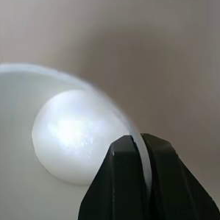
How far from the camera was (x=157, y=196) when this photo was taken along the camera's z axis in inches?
2.55

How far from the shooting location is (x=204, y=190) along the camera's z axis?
6.6 centimetres

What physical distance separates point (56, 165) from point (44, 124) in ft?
0.070

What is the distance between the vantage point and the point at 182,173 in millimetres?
69

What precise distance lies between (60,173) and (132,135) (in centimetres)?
7.2

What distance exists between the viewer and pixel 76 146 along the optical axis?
0.134m

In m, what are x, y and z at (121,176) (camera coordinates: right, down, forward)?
(0.003, 0.016, 0.067)

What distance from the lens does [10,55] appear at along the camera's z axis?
255 mm

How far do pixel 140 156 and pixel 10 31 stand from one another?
21.9 cm

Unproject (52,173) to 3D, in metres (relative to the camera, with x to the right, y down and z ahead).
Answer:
(-0.028, 0.031, 0.141)

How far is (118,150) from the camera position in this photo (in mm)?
76

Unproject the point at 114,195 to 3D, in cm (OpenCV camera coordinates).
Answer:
(0.1, 1.9, 6.3)

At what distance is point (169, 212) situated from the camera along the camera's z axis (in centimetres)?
6.1

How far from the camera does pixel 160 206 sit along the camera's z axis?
6.3 centimetres

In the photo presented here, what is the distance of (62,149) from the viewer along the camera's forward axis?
0.447ft
